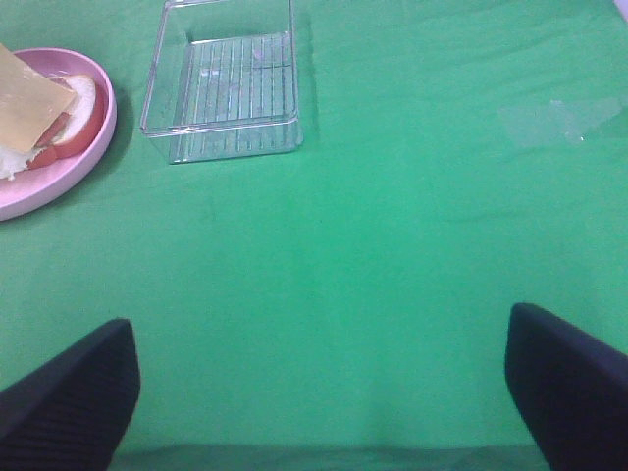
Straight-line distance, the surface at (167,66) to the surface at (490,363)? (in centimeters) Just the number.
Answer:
39.1
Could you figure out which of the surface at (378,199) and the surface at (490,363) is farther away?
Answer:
surface at (378,199)
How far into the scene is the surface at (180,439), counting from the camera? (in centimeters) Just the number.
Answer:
31.5
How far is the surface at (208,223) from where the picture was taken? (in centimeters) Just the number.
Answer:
40.1
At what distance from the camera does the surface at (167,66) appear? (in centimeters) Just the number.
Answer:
48.5
